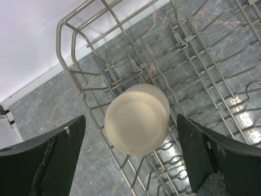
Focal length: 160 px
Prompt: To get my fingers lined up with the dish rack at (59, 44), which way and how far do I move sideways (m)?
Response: Left 0.097 m.

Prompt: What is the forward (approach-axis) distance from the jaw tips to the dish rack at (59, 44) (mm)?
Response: 110 mm.

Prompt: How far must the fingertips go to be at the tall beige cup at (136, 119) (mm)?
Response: 6 mm.

